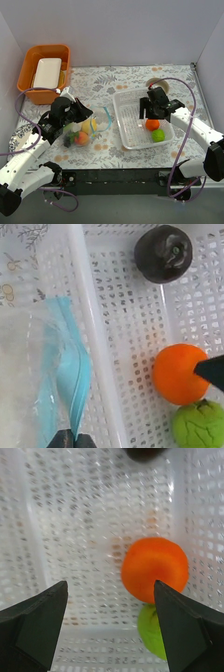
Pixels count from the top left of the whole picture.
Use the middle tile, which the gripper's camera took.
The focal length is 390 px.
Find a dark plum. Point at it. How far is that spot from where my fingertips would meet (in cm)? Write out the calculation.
Where the fingertips would meet: pixel (74, 442), depth ≈ 14.9 cm
Dark plum: pixel (162, 253), depth ≈ 42.9 cm
Forward = object depth - fingertip depth = 42.9 - 14.9 = 28.0 cm
Right of the fingertips ≈ 9.6 cm
Down from the fingertips ≈ -17.5 cm
Total distance = sqrt(forward^2 + right^2 + down^2) = sqrt(28.0^2 + 9.6^2 + (-17.5)^2) = 34.4 cm
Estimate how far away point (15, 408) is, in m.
0.370
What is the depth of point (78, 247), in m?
0.291
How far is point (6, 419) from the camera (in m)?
0.364
